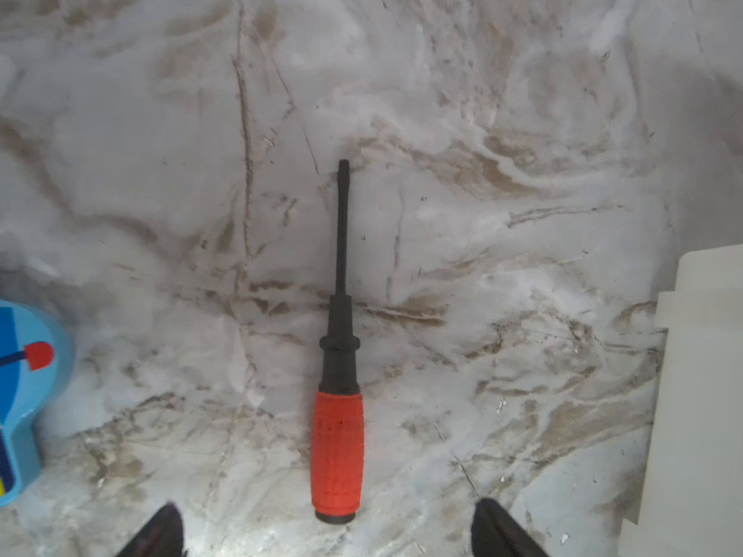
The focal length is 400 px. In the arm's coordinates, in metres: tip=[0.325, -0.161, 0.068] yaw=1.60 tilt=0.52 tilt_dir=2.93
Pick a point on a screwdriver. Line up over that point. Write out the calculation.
Screwdriver: at (339, 409)
Going straight down, the gripper lands at: (302, 445)
Gap right in the image ≈ 0.011 m
Gap up in the image ≈ 0.016 m
Image right, in the arm's axes = (cos(yaw), sin(yaw)) = (cos(1.60), sin(1.60)) = (-0.029, 1.000)
Image up, in the arm's axes = (-sin(yaw), cos(yaw)) = (-1.000, -0.029)
Move = gap right × image right + gap up × image up = 0.011 × (-0.029, 1.000) + 0.016 × (-1.000, -0.029) = (-0.016, 0.011) m
Goal = tip + move = (0.325, -0.161) + (-0.016, 0.011) = (0.309, -0.150) m
Distance to move = √((-0.016)² + 0.011²) = 0.019 m
Lined up before the move (within 0.02 m)? 0.019 < 0.02, so yes
